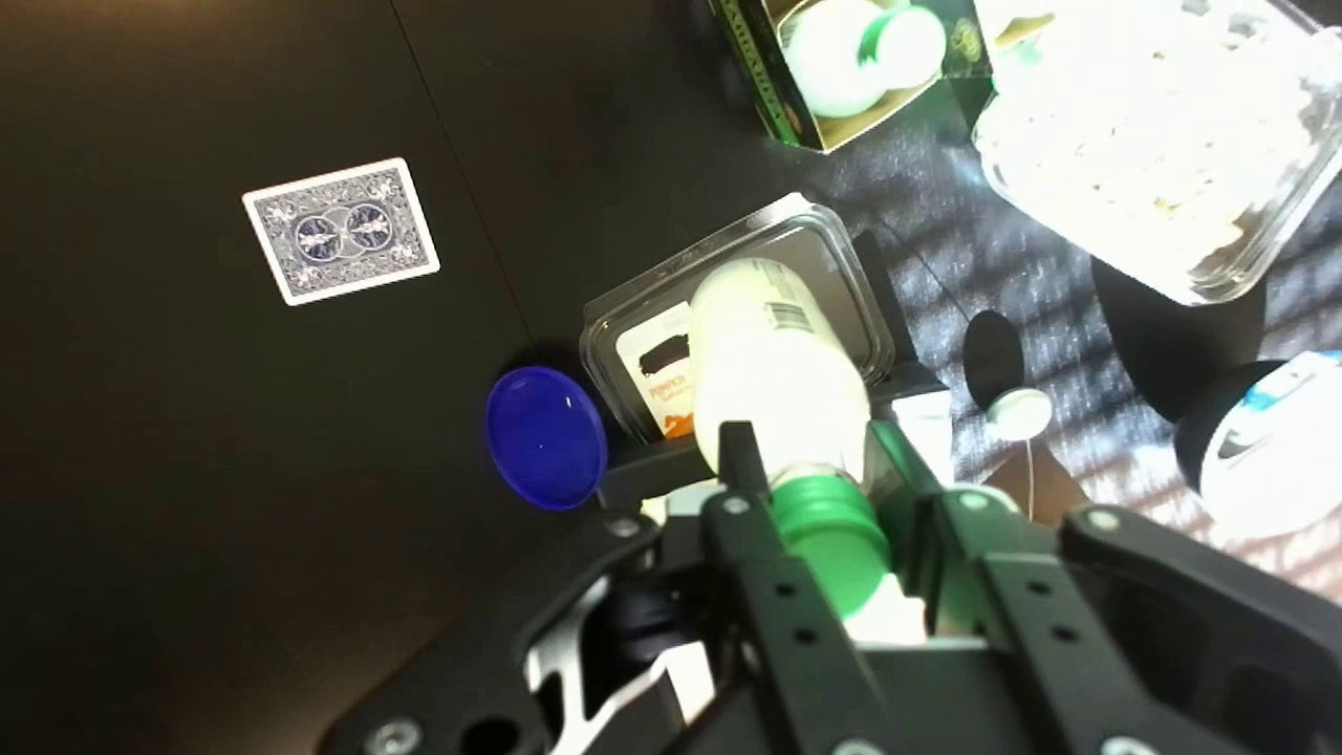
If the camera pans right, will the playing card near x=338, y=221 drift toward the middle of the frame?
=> no
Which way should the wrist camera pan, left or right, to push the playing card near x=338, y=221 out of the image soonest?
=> right
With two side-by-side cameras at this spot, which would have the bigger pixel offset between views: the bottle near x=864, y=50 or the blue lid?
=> the bottle
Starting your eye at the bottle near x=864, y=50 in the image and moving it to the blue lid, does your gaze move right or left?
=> left
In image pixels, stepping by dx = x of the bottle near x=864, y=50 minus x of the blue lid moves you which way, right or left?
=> right
